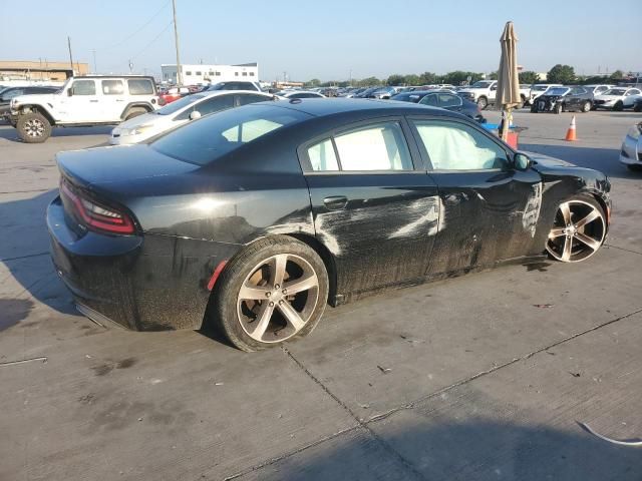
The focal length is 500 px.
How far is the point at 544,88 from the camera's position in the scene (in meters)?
41.4

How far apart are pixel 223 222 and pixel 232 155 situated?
47 cm

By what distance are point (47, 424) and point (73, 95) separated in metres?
14.3

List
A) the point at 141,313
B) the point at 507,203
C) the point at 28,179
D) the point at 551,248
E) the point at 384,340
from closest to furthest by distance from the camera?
the point at 141,313 → the point at 384,340 → the point at 507,203 → the point at 551,248 → the point at 28,179

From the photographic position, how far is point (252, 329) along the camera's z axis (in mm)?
2986

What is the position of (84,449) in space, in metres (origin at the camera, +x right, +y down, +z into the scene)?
(-1.06, 0.94, 2.24)

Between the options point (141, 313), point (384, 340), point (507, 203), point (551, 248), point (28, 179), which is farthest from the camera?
point (28, 179)

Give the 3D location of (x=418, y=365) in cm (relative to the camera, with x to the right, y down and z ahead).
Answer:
(58, 74, 295)

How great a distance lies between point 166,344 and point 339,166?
157cm

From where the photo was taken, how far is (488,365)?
2.96 m

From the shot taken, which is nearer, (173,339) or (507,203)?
(173,339)

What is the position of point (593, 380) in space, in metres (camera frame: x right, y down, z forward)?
(1.54, 0.79, 2.82)

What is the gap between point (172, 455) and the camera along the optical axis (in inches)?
87.2

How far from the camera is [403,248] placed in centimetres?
341

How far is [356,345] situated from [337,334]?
19cm

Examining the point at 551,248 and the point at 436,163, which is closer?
the point at 436,163

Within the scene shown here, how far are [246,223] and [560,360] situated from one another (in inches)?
80.9

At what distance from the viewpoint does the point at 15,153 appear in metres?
11.9

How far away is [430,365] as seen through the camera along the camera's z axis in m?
2.95

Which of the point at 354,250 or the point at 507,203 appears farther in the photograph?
the point at 507,203

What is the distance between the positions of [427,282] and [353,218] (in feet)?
3.02

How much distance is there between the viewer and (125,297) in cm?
268

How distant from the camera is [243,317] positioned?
9.79ft
